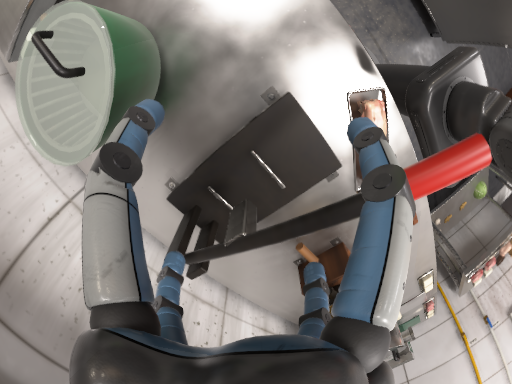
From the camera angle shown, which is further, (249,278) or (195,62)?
(249,278)

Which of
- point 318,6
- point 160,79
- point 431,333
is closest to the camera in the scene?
point 318,6

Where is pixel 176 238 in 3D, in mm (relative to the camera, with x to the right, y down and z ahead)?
(-152, 89, 376)

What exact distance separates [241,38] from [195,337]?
0.667 meters

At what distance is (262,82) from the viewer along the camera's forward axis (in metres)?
0.333

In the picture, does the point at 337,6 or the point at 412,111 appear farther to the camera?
the point at 337,6

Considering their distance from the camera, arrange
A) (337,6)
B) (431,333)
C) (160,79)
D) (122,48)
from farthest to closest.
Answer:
(431,333) > (337,6) > (160,79) > (122,48)

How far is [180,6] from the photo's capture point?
0.252 meters

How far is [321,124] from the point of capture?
36.9cm

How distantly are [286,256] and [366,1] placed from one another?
4.503 ft

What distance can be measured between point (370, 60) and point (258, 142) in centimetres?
27.0

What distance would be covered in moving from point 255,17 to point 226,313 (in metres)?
0.745

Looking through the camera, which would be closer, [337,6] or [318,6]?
[318,6]

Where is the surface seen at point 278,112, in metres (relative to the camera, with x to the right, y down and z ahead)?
(0.039, -0.136, 0.342)

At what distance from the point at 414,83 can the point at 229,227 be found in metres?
0.466

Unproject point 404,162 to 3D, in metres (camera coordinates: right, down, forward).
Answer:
(0.344, -0.068, 0.400)

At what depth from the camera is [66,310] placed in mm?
235

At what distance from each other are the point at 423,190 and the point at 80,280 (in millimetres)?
554

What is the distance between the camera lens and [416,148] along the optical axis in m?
1.172

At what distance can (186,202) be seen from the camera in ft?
1.454

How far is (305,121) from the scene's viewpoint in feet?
1.143

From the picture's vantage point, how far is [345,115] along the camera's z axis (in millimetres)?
357

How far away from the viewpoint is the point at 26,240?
0.227 meters
